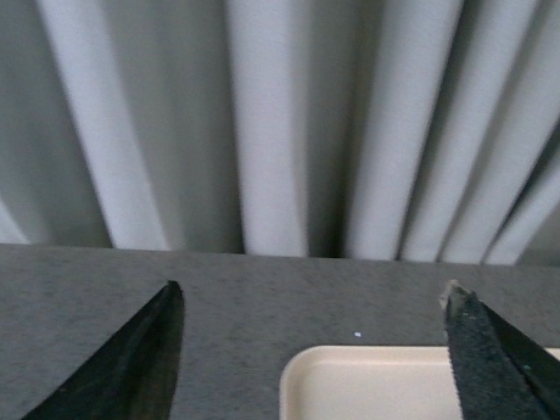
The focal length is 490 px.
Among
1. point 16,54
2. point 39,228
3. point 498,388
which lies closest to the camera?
point 498,388

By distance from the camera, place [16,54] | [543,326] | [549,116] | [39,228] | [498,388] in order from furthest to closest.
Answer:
1. [39,228]
2. [543,326]
3. [16,54]
4. [549,116]
5. [498,388]

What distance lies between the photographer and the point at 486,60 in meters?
0.318

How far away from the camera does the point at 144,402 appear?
0.081 m

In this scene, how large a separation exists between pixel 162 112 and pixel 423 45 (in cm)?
20.0

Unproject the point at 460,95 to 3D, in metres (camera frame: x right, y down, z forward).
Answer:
(0.127, -0.081, 0.343)

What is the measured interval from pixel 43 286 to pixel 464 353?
413 mm

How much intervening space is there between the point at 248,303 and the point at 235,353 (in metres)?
0.052

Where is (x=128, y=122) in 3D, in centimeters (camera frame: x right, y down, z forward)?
(-11.5, -6.7, 36.4)

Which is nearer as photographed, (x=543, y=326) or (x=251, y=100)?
(x=251, y=100)

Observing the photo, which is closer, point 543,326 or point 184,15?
point 184,15

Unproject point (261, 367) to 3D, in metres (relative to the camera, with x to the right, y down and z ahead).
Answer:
(-0.014, 0.117, 0.366)

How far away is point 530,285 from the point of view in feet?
1.453

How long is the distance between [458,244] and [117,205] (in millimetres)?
305

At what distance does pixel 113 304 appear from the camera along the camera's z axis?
1.349 feet

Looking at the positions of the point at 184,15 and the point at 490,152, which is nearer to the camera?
the point at 184,15

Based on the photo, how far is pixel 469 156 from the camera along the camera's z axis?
367 mm

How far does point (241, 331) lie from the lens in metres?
0.392

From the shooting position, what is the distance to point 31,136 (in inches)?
16.27

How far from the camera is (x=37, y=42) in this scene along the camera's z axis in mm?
365

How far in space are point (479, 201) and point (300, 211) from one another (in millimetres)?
149

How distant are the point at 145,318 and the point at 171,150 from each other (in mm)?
336

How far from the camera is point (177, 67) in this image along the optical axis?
368 millimetres
